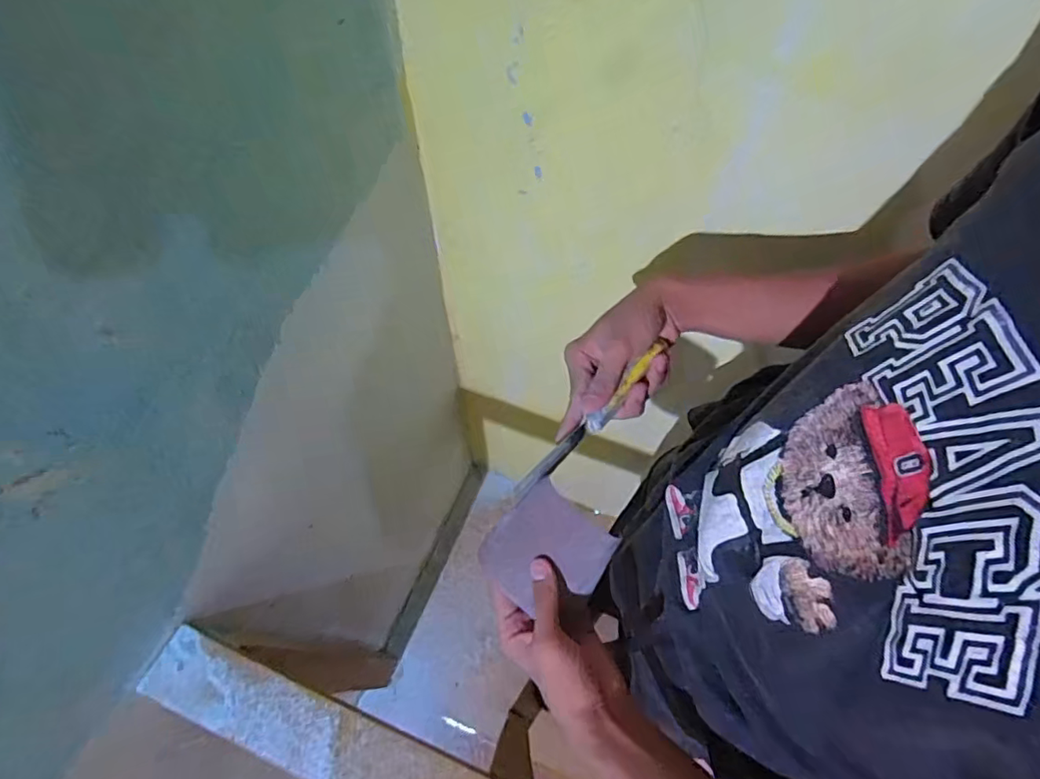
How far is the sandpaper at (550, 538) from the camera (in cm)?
45.2
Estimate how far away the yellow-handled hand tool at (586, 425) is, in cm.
46.5
